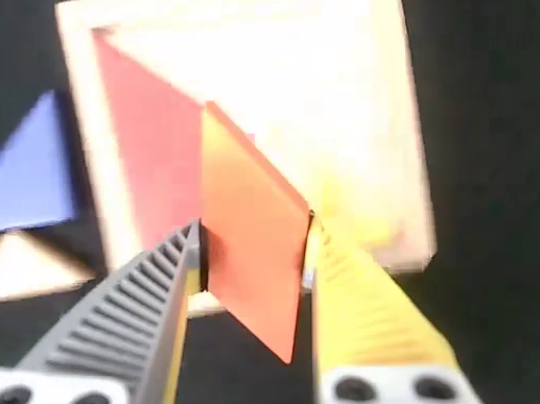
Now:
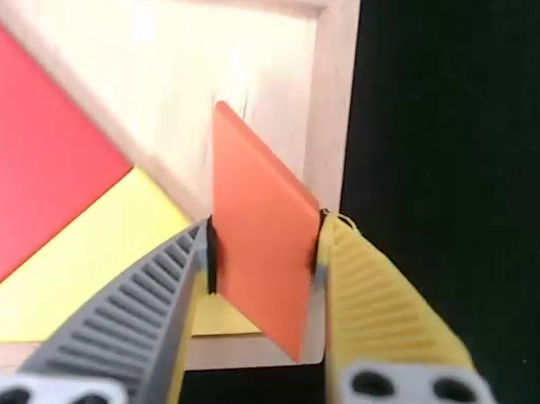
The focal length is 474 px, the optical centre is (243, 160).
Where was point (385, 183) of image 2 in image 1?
[454, 101]
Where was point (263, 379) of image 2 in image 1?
hidden
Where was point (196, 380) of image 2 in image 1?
hidden
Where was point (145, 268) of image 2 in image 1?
on the gripper
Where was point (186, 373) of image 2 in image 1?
hidden
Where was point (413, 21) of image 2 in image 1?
out of view
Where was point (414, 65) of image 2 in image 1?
out of view
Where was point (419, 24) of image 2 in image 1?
out of view
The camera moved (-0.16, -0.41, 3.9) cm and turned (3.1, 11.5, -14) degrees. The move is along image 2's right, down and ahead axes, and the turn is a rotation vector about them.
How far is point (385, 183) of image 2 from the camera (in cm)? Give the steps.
Match in image 1: (454, 101)
Lens distortion: small
With the camera's turn undone = (454, 101) rotated by (-3.1, -11.5, 14) degrees = (353, 168)
Disparity in x = 353 - 385 = -32 px
Pixels from centre = 353 - 243 = 110 px
Depth = (focal length * move right - pixels from centre * move ahead) / disparity = (474 * (-0.16) - 110 * 3.9) / (-32) = (-75.84 - 429) / (-32) = -504.84 / (-32) = 15.8 cm
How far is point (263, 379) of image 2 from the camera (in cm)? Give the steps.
Match in image 1: hidden, so can't triangulate
Estimated depth: about 15.0 cm
